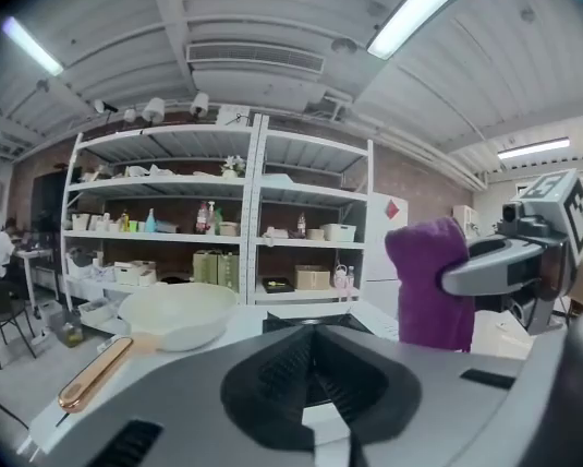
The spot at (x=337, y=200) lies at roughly 153 centimeters from the camera.
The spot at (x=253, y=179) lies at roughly 120 centimeters from the camera.
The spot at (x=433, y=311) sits 11 centimeters from the camera.
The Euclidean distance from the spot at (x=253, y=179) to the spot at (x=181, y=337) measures 112 centimeters.
